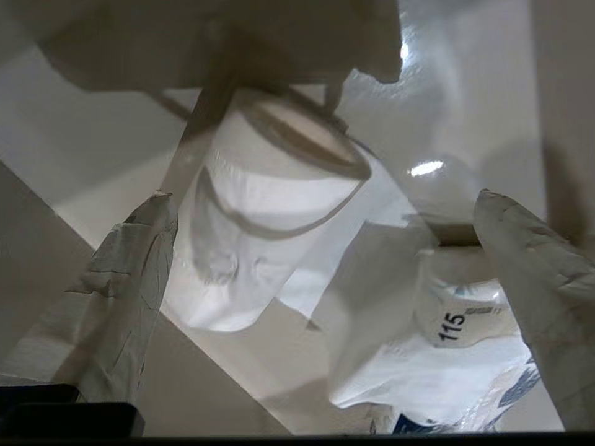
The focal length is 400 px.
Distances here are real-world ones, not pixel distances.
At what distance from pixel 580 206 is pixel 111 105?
0.796 ft

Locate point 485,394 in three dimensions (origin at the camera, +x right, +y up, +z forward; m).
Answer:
(0.115, -0.106, 0.248)

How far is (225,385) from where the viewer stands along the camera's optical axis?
0.30 metres

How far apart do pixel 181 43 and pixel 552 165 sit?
0.605ft

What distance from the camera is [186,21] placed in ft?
0.53

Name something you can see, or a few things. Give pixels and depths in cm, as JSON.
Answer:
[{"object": "white toilet-paper roll", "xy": [239, 266], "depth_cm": 17.4}]

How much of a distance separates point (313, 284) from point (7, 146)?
0.583ft

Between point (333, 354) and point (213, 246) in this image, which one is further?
point (333, 354)

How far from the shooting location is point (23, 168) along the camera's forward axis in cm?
19.6

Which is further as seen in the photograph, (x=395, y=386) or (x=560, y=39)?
(x=395, y=386)

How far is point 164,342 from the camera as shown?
25.7 cm

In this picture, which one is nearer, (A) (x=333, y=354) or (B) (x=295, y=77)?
(B) (x=295, y=77)

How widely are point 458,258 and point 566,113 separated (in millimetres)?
83

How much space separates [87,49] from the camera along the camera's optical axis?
164 mm

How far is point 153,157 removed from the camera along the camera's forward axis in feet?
0.64

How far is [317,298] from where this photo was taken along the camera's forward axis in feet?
0.85

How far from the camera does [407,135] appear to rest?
193 millimetres

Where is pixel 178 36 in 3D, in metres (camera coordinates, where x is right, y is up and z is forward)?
(-0.049, 0.075, 0.163)
